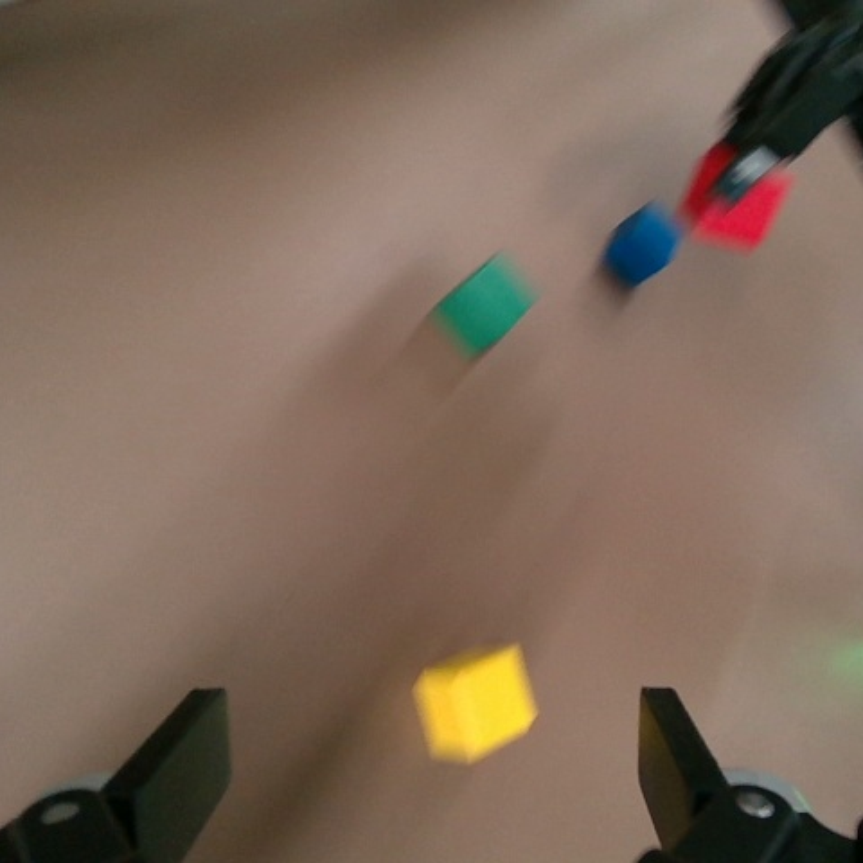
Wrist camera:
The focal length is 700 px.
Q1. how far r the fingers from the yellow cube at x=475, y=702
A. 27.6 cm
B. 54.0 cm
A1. A

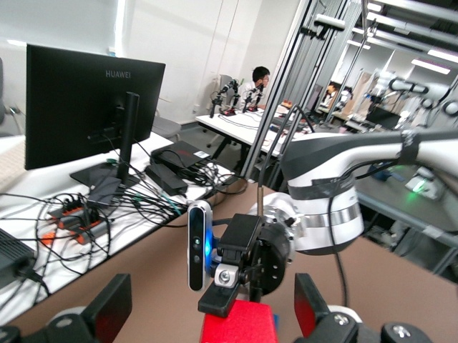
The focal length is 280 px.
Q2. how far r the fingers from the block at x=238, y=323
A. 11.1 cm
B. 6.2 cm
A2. A

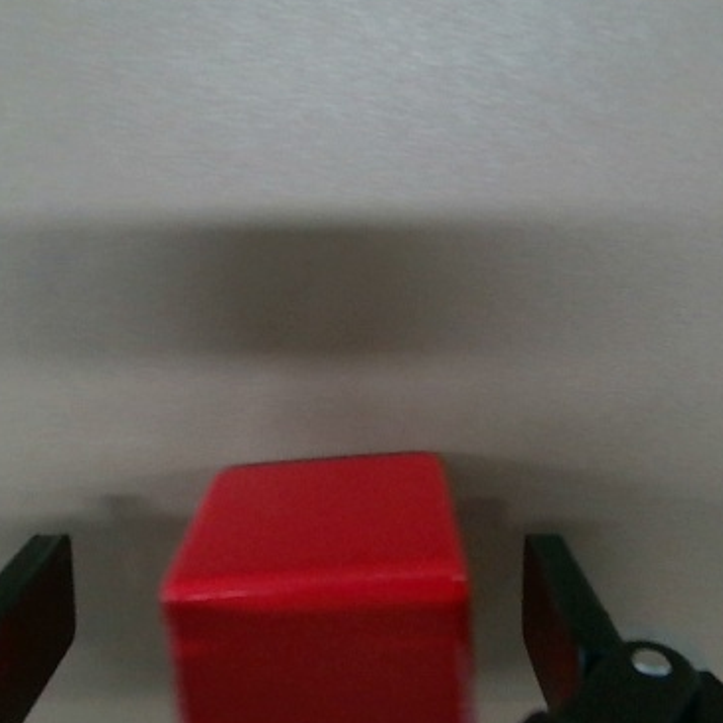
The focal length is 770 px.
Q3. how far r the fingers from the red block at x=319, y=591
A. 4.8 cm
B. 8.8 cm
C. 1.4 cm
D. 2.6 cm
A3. A

